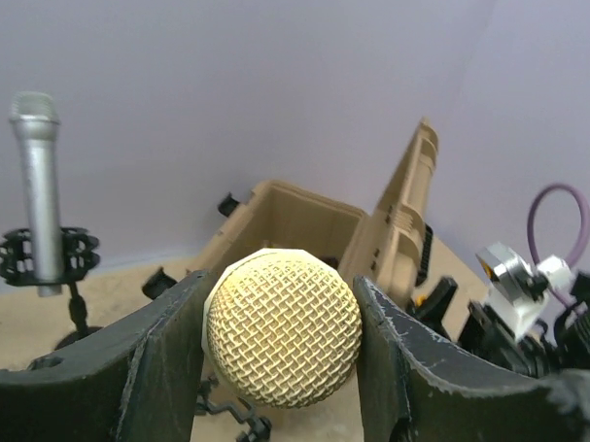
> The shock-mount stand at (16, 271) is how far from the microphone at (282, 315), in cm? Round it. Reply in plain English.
Straight-line distance, the microphone at (282, 315) to the shock-mount stand at (16, 271): 48cm.
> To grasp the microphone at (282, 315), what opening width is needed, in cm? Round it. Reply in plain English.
The microphone at (282, 315) is roughly 4cm across.
